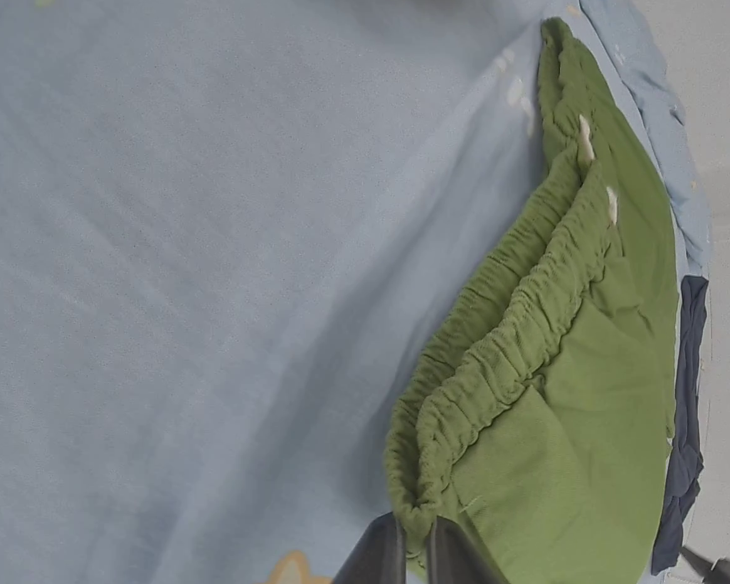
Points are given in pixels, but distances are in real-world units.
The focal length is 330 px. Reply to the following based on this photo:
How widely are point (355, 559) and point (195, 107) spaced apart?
0.389 ft

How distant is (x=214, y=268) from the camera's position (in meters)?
0.076

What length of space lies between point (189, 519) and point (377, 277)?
8.2cm

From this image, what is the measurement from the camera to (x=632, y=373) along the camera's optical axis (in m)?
0.107

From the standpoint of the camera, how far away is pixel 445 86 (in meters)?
0.128

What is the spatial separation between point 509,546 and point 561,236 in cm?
12.0

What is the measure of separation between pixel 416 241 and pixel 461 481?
0.083m

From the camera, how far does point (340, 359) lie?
0.090 metres

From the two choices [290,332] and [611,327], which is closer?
[290,332]

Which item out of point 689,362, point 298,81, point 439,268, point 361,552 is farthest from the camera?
point 689,362

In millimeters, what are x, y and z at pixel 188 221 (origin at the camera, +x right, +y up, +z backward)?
(-42, 18, -74)

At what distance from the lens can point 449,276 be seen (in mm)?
117

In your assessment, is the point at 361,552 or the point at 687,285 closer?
the point at 361,552

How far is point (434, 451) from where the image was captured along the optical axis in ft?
0.287

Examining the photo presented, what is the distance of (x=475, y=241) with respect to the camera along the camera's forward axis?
128mm

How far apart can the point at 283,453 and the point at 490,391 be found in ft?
0.211

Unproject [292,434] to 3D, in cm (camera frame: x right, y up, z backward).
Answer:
(-2.0, -3.6, -7.9)

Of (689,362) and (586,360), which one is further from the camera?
(689,362)

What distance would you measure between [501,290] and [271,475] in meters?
0.095

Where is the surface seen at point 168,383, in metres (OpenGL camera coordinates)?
(-0.045, -0.019, -0.066)

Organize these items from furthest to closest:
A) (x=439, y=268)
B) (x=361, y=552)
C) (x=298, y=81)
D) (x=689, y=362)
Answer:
(x=689, y=362)
(x=439, y=268)
(x=298, y=81)
(x=361, y=552)

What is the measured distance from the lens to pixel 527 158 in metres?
0.157

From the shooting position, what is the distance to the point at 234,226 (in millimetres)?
80
